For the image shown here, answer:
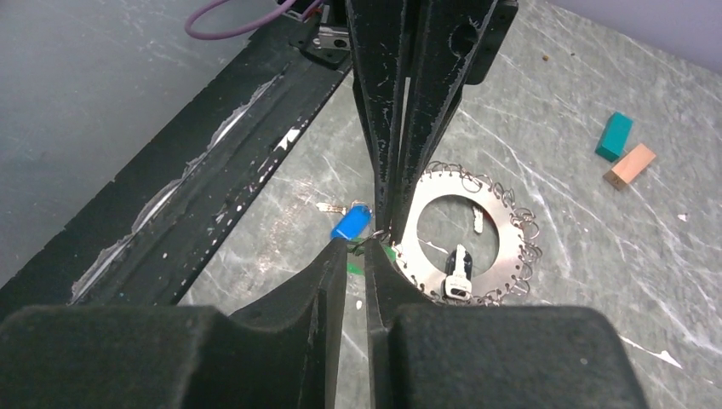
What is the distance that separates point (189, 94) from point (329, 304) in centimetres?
38.0

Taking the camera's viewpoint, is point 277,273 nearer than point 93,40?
Yes

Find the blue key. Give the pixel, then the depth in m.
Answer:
(350,223), 0.354 m

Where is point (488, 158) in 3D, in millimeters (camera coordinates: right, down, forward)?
(139, -51, 427)

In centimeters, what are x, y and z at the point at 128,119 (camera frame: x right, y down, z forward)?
(-24.3, -8.4, 37.1)

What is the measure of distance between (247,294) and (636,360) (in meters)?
0.359

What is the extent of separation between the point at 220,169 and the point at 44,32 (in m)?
0.270

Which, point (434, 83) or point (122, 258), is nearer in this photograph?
point (434, 83)

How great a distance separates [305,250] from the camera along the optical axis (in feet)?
1.114

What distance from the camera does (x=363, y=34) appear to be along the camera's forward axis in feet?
0.376

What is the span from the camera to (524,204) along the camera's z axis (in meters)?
0.403

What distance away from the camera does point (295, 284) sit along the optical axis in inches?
3.75

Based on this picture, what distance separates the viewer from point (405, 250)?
0.349 metres

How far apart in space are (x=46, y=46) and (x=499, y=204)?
0.518 metres

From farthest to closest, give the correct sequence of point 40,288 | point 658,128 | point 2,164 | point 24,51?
point 658,128 → point 24,51 → point 2,164 → point 40,288

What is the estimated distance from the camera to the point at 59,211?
0.317 meters

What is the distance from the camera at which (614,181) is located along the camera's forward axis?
0.434 meters

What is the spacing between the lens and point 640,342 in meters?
0.348
